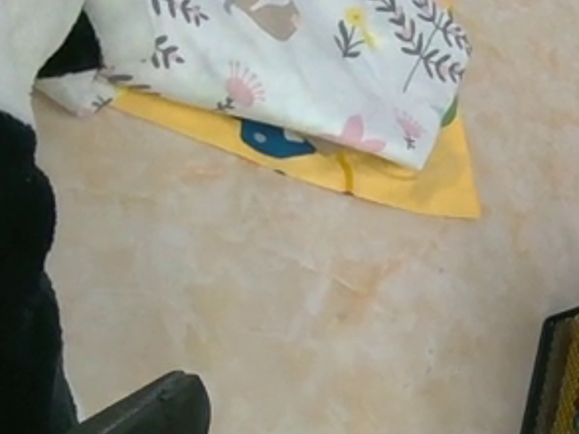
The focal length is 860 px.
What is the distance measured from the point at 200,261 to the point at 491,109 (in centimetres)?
27.4

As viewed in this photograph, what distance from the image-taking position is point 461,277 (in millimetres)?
530

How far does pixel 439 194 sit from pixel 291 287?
0.447ft

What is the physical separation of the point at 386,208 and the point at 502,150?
0.132 meters

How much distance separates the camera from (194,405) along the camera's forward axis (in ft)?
0.486

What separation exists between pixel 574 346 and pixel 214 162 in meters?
0.263

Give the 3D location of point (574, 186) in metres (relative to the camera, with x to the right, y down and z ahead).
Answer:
(0.219, -0.024, 0.635)

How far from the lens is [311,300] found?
0.460 meters

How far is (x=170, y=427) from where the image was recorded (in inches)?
5.25

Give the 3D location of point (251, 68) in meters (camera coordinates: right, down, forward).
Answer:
(-0.016, -0.073, 0.439)

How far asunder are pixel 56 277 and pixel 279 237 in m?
0.120

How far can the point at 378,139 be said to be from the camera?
1.581 feet

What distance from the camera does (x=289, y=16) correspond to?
1.531 ft

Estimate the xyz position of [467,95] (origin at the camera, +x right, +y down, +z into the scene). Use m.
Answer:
(0.125, -0.085, 0.592)

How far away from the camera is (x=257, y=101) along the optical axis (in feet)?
1.452

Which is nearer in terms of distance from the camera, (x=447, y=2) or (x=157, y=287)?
(x=157, y=287)

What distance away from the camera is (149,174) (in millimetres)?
431

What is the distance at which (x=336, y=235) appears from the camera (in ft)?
1.589

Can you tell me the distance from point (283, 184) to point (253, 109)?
49mm
